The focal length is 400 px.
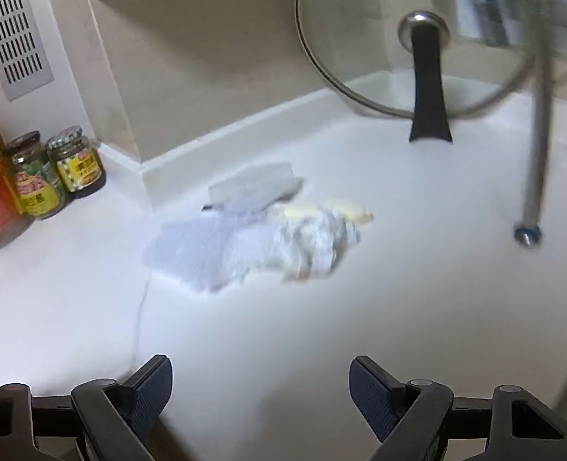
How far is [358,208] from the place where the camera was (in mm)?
389

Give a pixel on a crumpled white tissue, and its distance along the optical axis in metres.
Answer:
(314, 240), 0.326 metres

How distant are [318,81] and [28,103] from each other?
0.450m

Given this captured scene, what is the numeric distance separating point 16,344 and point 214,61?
1.278ft

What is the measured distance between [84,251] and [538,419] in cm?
46.2

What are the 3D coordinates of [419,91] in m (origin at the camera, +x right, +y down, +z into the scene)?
(0.173, -0.178, 0.477)

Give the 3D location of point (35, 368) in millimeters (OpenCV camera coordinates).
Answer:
(-209, 113, 283)

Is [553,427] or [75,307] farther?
[75,307]

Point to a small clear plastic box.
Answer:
(254, 186)

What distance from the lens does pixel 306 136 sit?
0.583 metres

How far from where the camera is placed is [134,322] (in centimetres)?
31.5

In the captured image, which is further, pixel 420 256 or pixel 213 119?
pixel 213 119

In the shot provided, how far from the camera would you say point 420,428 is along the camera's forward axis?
0.071m

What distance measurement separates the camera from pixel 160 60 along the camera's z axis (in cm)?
42.6

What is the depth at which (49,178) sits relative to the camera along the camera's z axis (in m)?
0.521

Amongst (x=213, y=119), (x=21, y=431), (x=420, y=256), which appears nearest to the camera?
(x=21, y=431)

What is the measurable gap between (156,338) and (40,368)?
0.110m

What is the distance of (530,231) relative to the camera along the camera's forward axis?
31.2 cm

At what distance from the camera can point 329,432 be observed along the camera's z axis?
0.689ft
